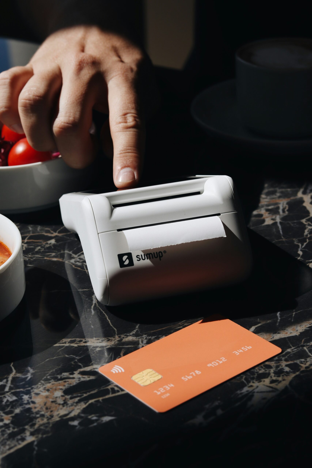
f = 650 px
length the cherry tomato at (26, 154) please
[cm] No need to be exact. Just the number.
3
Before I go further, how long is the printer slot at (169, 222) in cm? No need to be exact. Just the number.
5
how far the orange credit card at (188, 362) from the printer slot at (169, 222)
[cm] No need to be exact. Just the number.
8
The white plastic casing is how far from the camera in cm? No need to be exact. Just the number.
33
